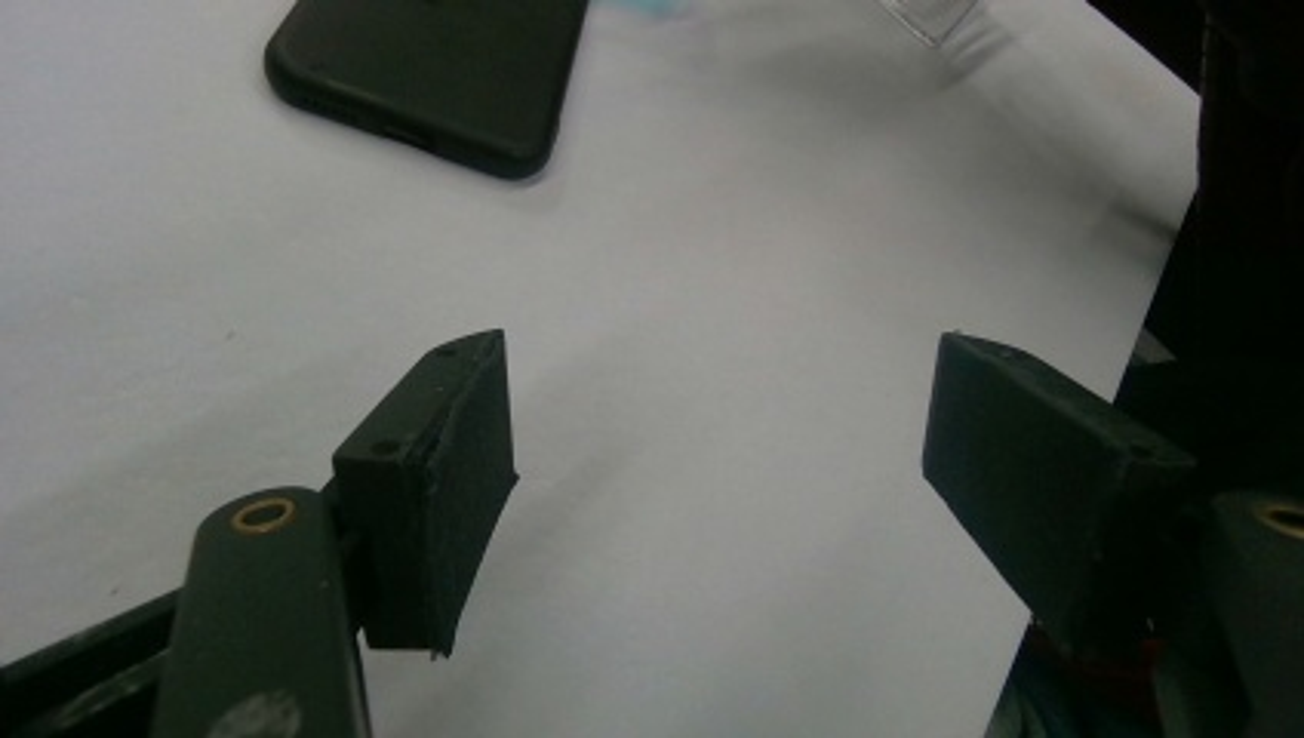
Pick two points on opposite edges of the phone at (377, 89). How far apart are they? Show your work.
Physical span ≈ 8.1 cm
Edges: (272, 89), (564, 89)
Span in pixels = 564 - 272 = 292 px
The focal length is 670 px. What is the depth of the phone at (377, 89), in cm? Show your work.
Depth = focal length · physical span / span in pixels = 670 · 8.1 / 292 = 18.6 cm
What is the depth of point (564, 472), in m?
0.157
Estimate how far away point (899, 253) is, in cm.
24.8
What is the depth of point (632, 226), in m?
0.203
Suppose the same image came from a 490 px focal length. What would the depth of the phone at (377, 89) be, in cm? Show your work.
Depth = focal length · physical span / span in pixels = 490 · 8.1 / 292 = 13.6 cm
